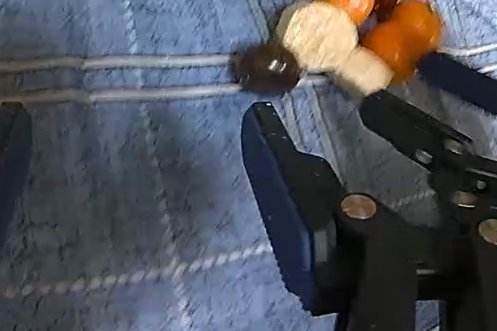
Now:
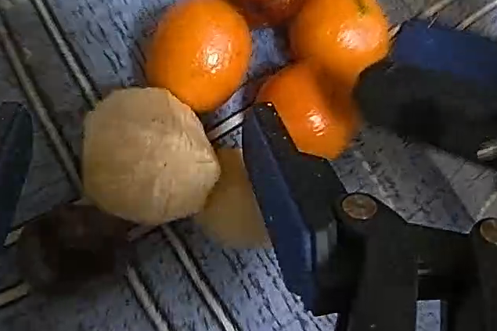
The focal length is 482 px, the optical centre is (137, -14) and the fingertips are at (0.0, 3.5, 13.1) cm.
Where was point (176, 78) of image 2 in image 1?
[337, 3]
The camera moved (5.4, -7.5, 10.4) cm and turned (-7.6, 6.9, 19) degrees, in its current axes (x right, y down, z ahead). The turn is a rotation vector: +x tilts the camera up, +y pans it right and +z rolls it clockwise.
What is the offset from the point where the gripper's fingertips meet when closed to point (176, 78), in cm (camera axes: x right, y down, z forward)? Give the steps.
In image 1: (337, 3)
Lens distortion: large, but it mostly cancels out here
Without the rotation = (337, 3) rotated by (7.6, -6.9, -19) degrees = (259, -114)
Shift in y = -114 − 78 = -192 px
Pixels from centre = -114 − (-14) = -100 px
Depth = (focal length × move down − pixels from centre × move ahead) / shift = (482 × (-7.5) − (-100) × 10.4) / (-192) = (-3615 − (-1040)) / (-192) = -2575 / (-192) = 13.4 cm
Right of the camera = (x − centre x) × depth / focal length = (176 − 137) × 13.4 / 482 = 1.1 cm
Down from the camera = (y − centre y) × depth / focal length = (78 − (-14)) × 13.4 / 482 = 2.6 cm
Offset = (right, down, depth) − fingertips = (1.1, 2.6, 13.4) − (0.0, 3.5, 13.1) = (1.1, -0.9, 0.3) cm
Would closing now pinch that exact spot? maybe
